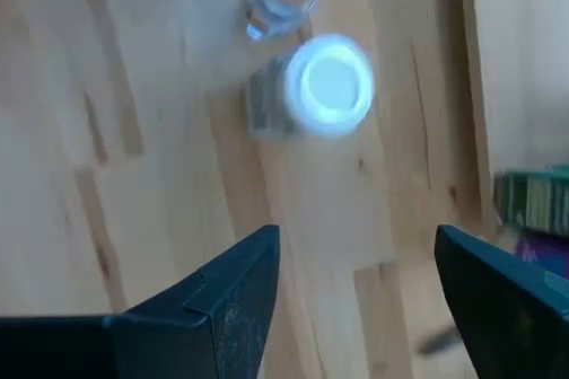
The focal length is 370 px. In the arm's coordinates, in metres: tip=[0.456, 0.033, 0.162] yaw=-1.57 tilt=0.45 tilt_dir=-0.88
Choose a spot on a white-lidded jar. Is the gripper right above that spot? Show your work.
White-lidded jar: pixel (309, 93)
Spot straight below the gripper: (258, 185)
Gap right in the picture ≈ 0.005 m
Gap up in the picture ≈ 0.052 m
Picture right, in the arm's axes = (cos(yaw), sin(yaw)) = (cos(-1.57), sin(-1.57)) = (0.001, -1.000)
Picture up, in the arm's axes = (-sin(yaw), cos(yaw)) = (1.000, 0.001)
Move = gap right * picture right + gap up * picture up = 0.005 * (0.001, -1.000) + 0.052 * (1.000, 0.001) = (0.052, -0.005) m
Goal = tip + move = (0.456, 0.033) + (0.052, -0.005) = (0.508, 0.028) m
Distance to move = sqrt(0.052^2 + (-0.005)^2) = 0.052 m
Lined up (within 0.02 m)? 0.052 >= 0.02, so no
